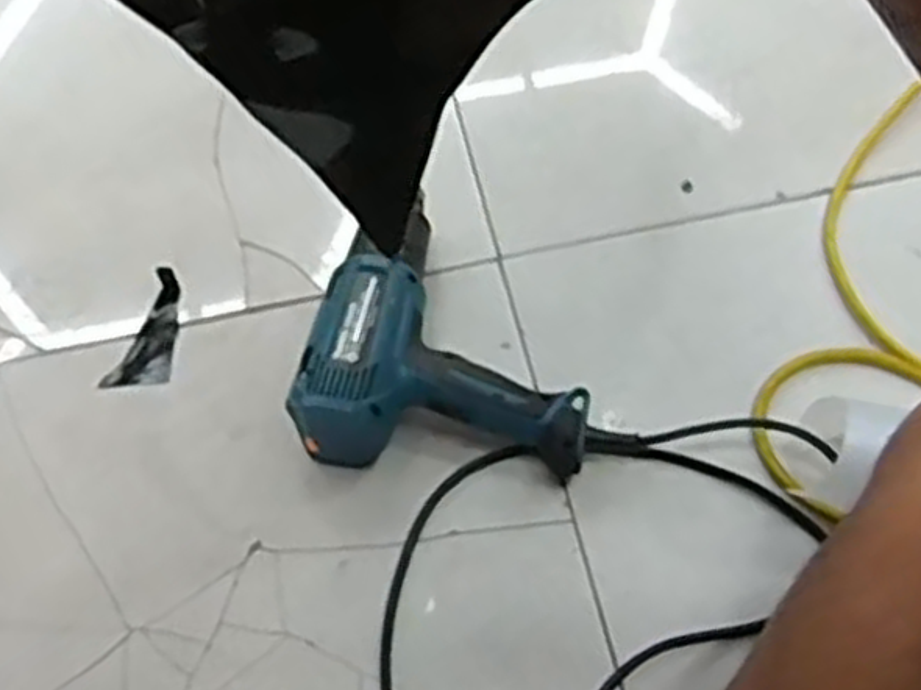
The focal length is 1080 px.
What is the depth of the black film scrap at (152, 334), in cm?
83.0
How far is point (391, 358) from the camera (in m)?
0.76
